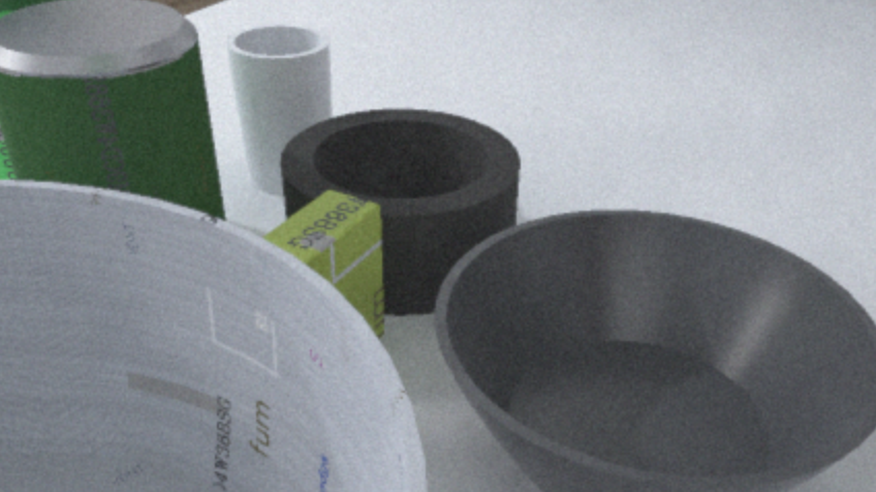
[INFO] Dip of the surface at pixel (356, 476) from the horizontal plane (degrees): 85 degrees
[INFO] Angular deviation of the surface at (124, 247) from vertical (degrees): 2 degrees
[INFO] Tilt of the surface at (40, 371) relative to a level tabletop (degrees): 82 degrees
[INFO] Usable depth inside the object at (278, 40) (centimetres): 6.4cm
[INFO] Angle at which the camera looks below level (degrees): 32 degrees
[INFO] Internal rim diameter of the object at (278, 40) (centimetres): 4.1cm
